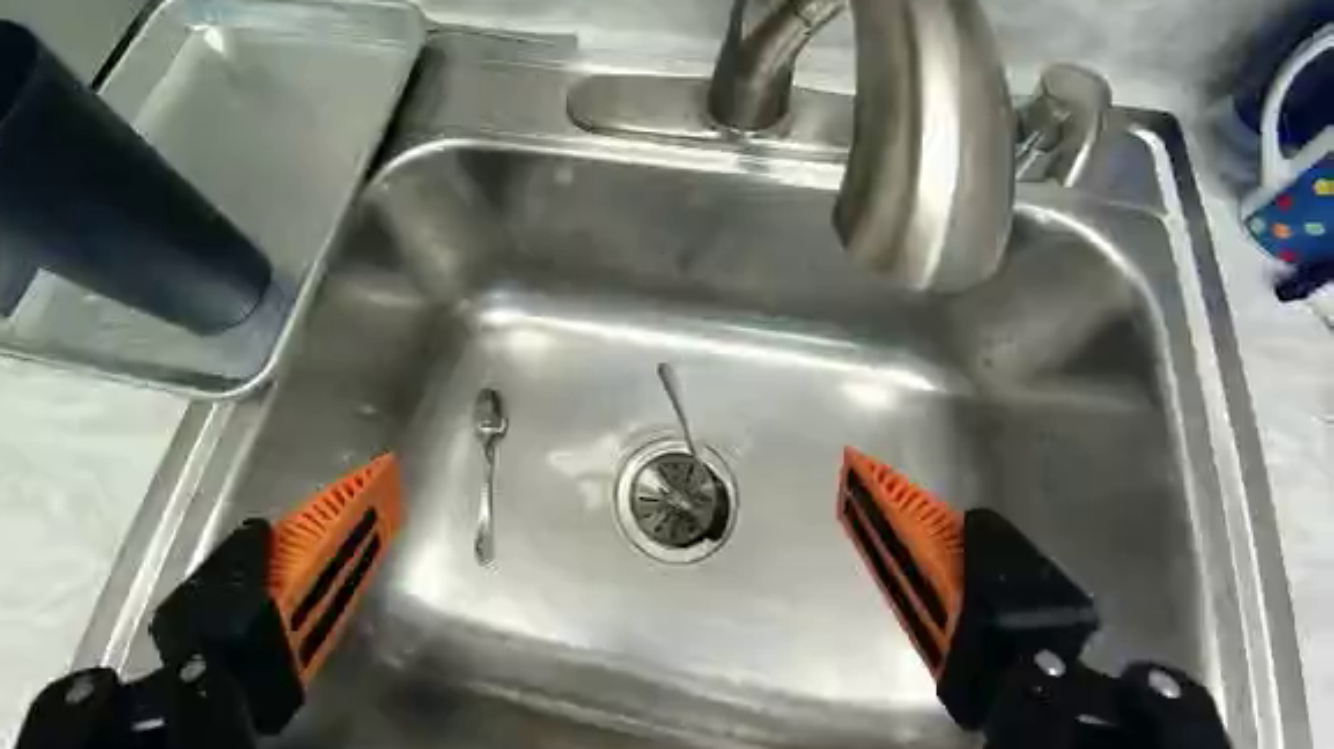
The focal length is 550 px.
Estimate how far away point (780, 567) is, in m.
0.49
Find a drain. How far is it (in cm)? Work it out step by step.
Position in the image: (673, 512)
Endpoints: (676, 438), (676, 562)
Apparent size = 562 - 438 = 124 px
True size ≈ 11.3 cm
Depth = focal length · true size / apparent size = 550 · 11.3 / 124 = 50.1 cm
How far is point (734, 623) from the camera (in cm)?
47.8
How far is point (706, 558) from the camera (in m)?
0.50
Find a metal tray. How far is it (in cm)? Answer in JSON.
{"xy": [267, 95], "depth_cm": 44.2}
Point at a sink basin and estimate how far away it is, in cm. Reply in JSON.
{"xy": [602, 699], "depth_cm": 45.4}
